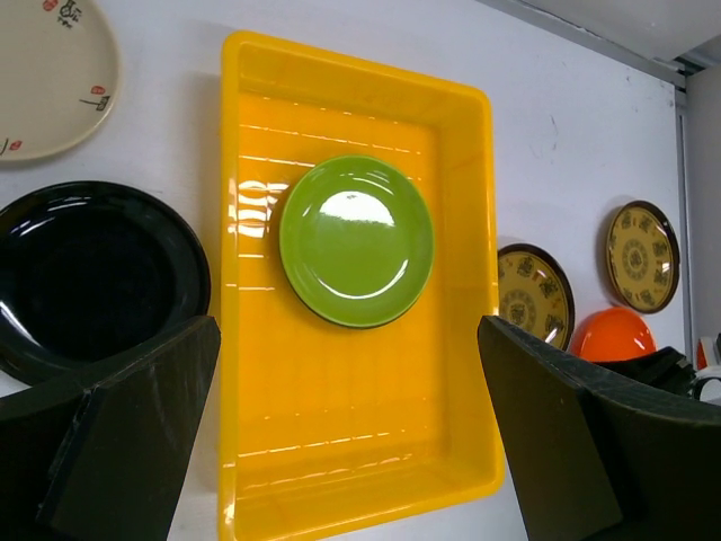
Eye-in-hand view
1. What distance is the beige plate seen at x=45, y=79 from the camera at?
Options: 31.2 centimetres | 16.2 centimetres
31.2 centimetres
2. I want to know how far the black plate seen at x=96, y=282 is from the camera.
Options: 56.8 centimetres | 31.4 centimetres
31.4 centimetres
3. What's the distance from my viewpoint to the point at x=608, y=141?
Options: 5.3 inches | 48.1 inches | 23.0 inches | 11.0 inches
23.0 inches
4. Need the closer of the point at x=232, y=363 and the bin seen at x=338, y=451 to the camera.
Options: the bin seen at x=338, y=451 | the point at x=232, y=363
the point at x=232, y=363
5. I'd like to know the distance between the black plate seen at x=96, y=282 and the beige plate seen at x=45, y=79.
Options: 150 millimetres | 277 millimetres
150 millimetres
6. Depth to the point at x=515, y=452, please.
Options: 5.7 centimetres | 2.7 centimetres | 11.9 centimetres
11.9 centimetres
